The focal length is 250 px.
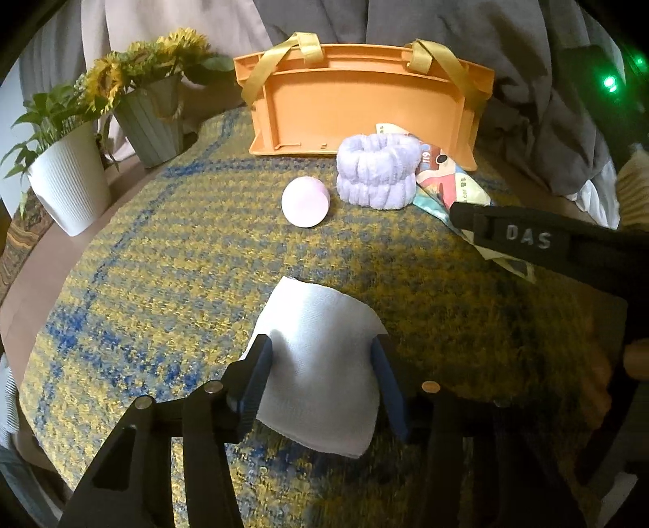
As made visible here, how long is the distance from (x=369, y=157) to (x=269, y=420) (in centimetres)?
17.5

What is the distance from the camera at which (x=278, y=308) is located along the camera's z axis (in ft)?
0.415

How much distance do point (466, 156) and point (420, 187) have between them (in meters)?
0.108

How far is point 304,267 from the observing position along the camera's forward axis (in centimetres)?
16.5

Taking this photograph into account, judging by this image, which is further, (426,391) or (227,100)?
(227,100)

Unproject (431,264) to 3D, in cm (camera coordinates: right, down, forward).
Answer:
(7.6, -0.8, 16.0)

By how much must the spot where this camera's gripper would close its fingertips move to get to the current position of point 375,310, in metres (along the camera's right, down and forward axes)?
(0.031, -0.015, 0.009)

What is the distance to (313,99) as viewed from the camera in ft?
0.736

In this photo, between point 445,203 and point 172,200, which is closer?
point 445,203

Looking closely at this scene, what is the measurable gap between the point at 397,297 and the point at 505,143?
40.6 centimetres

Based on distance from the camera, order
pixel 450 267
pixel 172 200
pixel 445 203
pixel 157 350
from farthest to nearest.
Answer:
pixel 172 200 > pixel 445 203 > pixel 450 267 > pixel 157 350

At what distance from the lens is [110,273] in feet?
0.571

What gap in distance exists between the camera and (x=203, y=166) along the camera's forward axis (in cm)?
29.8

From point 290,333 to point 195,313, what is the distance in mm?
72

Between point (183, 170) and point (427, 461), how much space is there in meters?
0.395

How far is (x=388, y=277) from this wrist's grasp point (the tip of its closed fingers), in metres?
0.061

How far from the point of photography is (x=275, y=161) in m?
0.278

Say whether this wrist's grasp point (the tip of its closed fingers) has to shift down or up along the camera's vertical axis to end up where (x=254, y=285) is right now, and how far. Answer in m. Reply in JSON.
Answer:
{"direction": "up", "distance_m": 0.029}

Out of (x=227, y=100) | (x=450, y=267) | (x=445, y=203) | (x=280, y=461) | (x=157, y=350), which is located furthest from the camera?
(x=227, y=100)

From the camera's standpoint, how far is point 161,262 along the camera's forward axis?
0.177 metres

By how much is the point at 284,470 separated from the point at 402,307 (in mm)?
108

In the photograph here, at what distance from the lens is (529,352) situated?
0.109 metres

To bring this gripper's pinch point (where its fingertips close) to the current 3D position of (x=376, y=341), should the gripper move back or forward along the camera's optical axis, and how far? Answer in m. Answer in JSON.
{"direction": "back", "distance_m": 0.023}

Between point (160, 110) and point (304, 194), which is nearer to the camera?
point (304, 194)

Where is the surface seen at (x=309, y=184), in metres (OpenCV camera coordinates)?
(-0.009, -0.068, 0.177)

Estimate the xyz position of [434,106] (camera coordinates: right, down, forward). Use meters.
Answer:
(0.120, -0.181, 0.201)

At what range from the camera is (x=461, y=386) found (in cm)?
10.6
